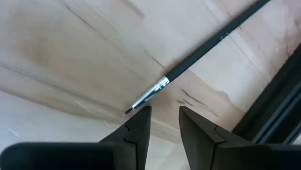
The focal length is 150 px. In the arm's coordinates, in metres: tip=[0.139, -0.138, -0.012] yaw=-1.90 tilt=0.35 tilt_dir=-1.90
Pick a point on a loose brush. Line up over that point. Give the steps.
Loose brush: pixel (197, 53)
Spot straight below the gripper: (163, 109)
Gap right in the picture ≈ 0.023 m
Gap up in the picture ≈ 0.040 m
Picture right, in the arm's axes = (cos(yaw), sin(yaw)) = (cos(-1.90), sin(-1.90)) = (-0.323, -0.946)
Picture up, in the arm's axes = (-sin(yaw), cos(yaw)) = (0.946, -0.323)
Move = gap right × picture right + gap up × picture up = 0.023 × (-0.323, -0.946) + 0.040 × (0.946, -0.323) = (0.030, -0.035) m
Target = tip + move = (0.139, -0.138) + (0.030, -0.035) = (0.169, -0.173) m
Distance to move = √(0.030² + (-0.035)²) = 0.046 m
Lined up before the move (within 0.02 m)? 0.046 ≥ 0.02, so no
